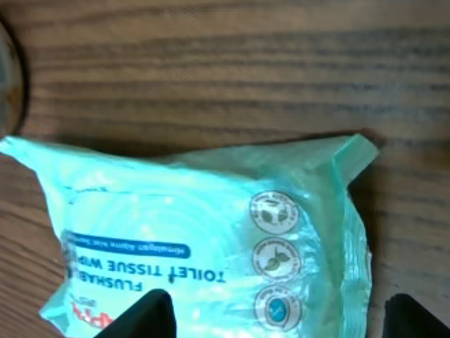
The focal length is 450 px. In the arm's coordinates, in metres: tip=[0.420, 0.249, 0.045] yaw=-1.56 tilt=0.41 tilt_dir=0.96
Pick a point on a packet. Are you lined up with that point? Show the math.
Packet: at (225, 226)
Going straight down, the gripper lands at: (322, 253)
Gap right in the picture ~ -0.028 m
Gap up in the picture ~ 0.005 m
Picture right, in the arm's axes = (cos(yaw), sin(yaw)) = (cos(-1.56), sin(-1.56)) = (0.011, -1.000)
Picture up, in the arm's axes = (-sin(yaw), cos(yaw)) = (1.000, 0.011)
Move = gap right * picture right + gap up * picture up = -0.028 * (0.011, -1.000) + 0.005 * (1.000, 0.011) = (0.005, 0.028) m
Target = tip + move = (0.420, 0.249) + (0.005, 0.028) = (0.425, 0.277) m
Distance to move = sqrt(0.005**2 + 0.028**2) = 0.028 m
Lined up (within 0.02 m)? 0.028 >= 0.02, so no
